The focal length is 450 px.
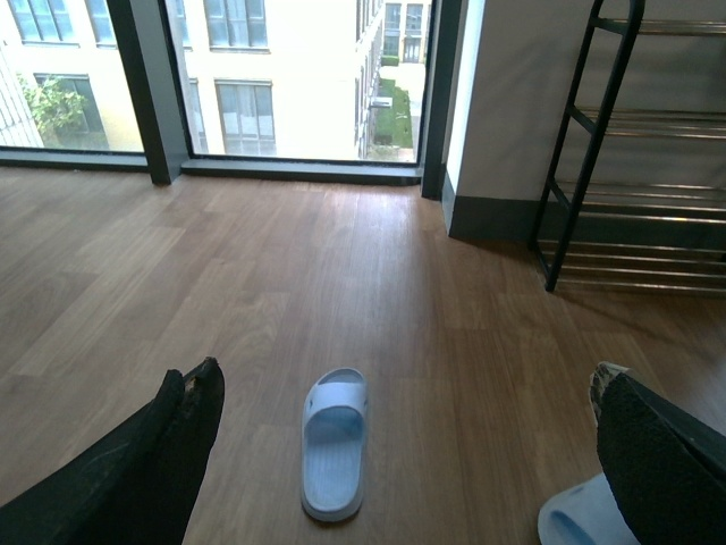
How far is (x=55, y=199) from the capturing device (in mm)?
1397

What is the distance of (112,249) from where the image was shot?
1117 millimetres

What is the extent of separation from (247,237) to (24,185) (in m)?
0.919

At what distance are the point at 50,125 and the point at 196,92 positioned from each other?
0.607 metres

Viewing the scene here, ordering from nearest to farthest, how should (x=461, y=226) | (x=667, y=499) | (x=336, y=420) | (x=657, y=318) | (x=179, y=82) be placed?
(x=667, y=499), (x=336, y=420), (x=657, y=318), (x=461, y=226), (x=179, y=82)

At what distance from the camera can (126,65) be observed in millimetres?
1330

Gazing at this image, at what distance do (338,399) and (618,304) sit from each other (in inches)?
25.38

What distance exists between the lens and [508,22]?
35.21 inches

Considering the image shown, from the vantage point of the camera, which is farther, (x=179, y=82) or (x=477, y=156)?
(x=179, y=82)

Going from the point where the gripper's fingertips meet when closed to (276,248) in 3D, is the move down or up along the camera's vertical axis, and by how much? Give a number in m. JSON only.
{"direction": "up", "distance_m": 0.098}

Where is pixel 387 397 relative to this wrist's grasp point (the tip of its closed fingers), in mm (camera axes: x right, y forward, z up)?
(31, 615, -167)

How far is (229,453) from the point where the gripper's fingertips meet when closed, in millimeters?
609

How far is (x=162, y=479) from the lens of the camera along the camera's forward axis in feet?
0.246

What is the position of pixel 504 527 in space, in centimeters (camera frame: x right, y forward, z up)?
(17.5, 55.3, -30.5)

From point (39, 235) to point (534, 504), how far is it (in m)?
1.295

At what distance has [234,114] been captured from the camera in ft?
5.278

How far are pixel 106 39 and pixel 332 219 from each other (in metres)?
1.027

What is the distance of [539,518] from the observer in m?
0.535

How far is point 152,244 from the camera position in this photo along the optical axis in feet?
3.749

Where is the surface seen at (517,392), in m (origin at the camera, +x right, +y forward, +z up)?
(0.251, 0.728, -0.183)

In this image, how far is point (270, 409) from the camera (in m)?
0.696

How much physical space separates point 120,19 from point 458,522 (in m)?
1.485

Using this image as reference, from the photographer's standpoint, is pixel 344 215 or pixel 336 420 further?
pixel 344 215

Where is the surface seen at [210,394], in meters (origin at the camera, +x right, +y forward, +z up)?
(-0.031, 0.091, -0.023)

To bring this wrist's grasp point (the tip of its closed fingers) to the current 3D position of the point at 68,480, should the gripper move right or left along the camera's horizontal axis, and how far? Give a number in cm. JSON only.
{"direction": "left", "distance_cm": 5.1}

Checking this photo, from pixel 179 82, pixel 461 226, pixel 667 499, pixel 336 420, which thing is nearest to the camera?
pixel 667 499

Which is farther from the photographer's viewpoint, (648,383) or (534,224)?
(534,224)
